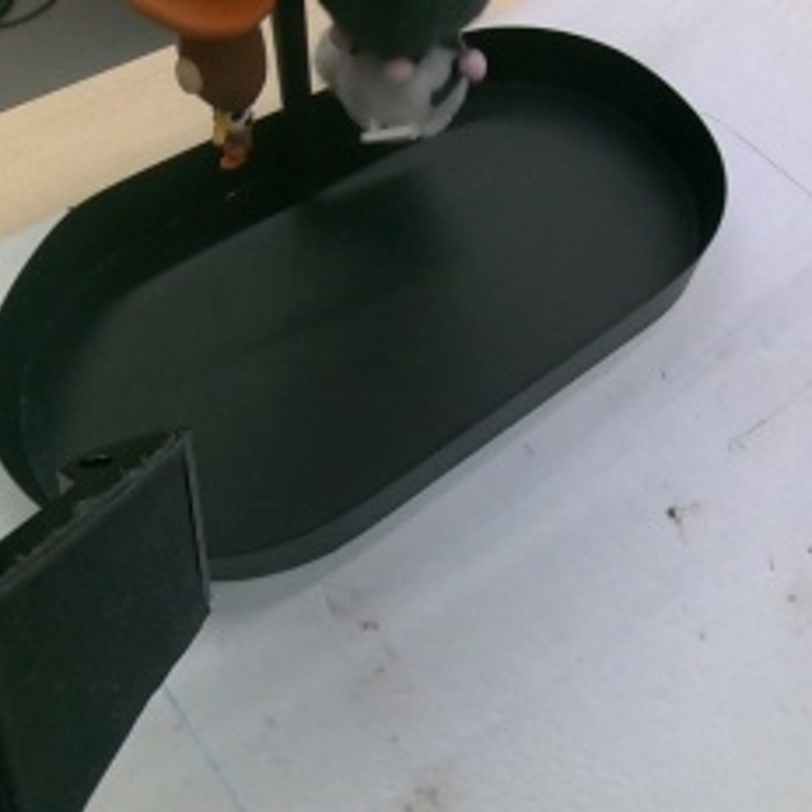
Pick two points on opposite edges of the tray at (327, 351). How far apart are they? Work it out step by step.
Physical span ≈ 29.9 cm
Edges: (31, 495), (657, 77)
Span in the image = √((657 − 31)² + (495 − 77)²) = 753 px
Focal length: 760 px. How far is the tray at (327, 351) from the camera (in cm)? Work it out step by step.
Distance = focal length × physical span / span in the image = 760 × 29.9 / 753 = 30.2 cm
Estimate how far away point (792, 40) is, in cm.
40.3
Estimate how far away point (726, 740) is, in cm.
24.4
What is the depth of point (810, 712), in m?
0.25
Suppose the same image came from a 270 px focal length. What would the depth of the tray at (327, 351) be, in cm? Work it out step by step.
Distance = focal length × physical span / span in the image = 270 × 29.9 / 753 = 10.7 cm
